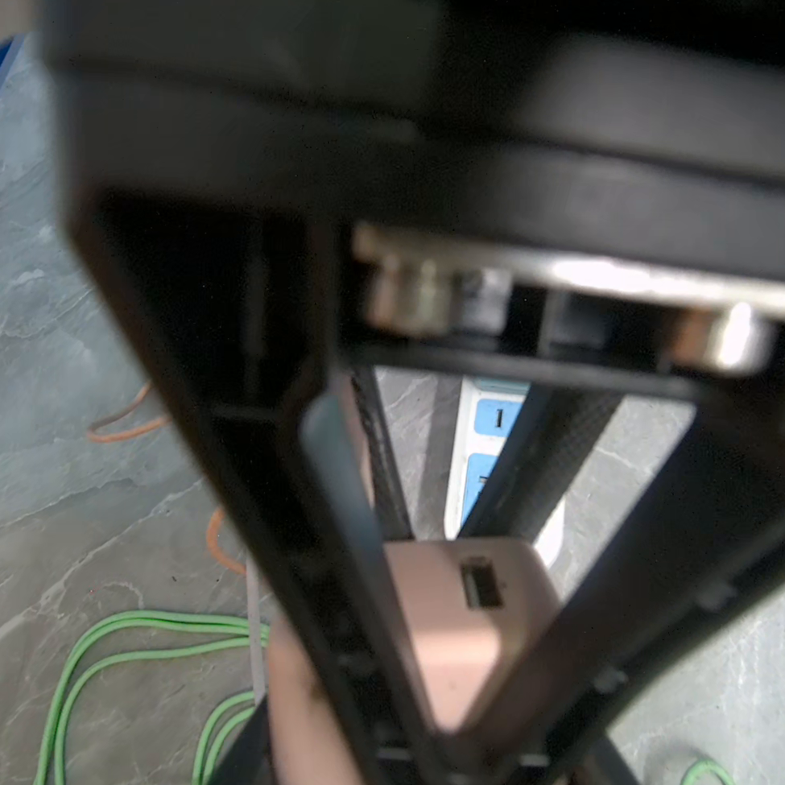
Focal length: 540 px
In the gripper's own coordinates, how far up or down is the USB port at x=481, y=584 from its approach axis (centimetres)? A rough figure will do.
up 3
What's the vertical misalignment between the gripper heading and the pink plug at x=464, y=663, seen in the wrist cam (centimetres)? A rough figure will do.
up 3
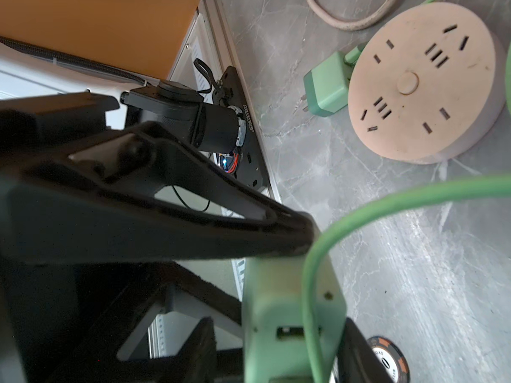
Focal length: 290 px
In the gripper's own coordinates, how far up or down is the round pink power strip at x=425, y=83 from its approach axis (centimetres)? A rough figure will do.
up 5
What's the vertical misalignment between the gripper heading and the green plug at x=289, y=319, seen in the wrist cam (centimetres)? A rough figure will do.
up 2
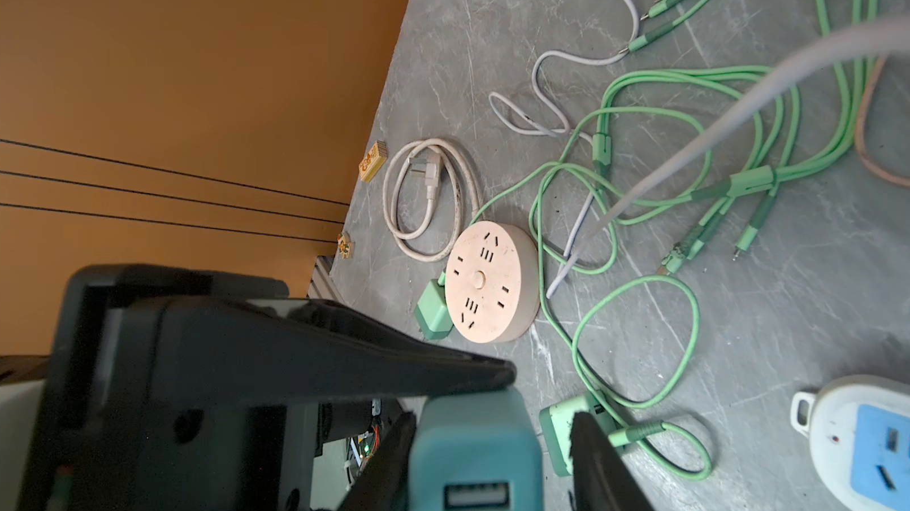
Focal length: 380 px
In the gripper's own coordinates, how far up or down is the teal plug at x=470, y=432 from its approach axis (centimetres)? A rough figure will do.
up 2
